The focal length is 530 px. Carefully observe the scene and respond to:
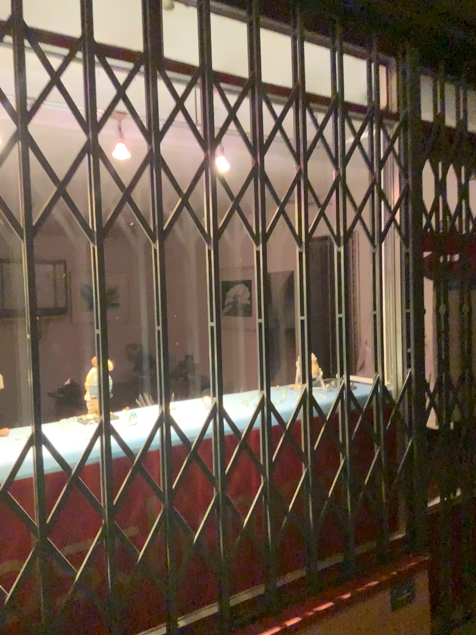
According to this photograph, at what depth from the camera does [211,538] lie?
56.3 inches

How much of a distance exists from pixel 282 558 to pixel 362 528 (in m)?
0.34

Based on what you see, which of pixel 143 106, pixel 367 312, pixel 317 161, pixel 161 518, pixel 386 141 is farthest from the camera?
pixel 367 312

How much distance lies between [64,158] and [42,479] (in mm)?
1215

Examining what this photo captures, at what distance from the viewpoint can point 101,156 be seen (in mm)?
1221

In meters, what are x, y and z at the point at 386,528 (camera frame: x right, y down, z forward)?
(0.52, 0.75, 1.83)

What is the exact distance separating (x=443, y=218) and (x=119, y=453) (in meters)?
1.36

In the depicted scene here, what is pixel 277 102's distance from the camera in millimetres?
1759

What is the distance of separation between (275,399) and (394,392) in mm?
444

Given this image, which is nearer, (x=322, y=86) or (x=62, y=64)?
(x=62, y=64)

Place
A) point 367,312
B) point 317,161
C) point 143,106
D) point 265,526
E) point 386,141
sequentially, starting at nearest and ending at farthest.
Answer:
point 143,106
point 265,526
point 386,141
point 317,161
point 367,312

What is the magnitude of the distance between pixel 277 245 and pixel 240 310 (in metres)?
0.69

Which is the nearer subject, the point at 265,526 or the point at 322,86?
the point at 265,526

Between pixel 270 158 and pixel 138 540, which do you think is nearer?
pixel 138 540

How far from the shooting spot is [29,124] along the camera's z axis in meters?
1.83

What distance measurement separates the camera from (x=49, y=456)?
1.22 m

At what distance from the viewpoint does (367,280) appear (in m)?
2.97

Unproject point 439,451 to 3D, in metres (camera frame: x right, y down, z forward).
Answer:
(0.73, 0.51, 1.91)

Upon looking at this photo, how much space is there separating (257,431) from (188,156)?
135cm

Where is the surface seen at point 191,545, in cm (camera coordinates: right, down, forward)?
(-12, 62, 139)

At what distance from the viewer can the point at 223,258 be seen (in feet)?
13.8

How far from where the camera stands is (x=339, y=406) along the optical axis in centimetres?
171

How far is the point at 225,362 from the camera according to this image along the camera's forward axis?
13.7ft
